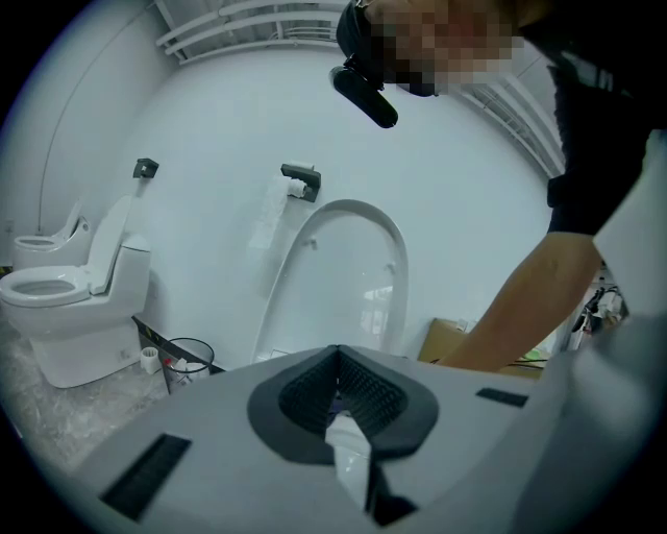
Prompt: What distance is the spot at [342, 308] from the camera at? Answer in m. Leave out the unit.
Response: 0.438

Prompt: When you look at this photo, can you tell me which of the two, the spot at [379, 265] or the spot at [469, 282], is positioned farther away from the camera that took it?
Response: spot at [469, 282]

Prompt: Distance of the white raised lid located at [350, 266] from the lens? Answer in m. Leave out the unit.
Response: 0.458

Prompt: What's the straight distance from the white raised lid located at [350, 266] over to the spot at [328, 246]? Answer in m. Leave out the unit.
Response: 0.086

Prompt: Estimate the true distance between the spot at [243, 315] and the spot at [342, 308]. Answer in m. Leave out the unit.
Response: 0.480

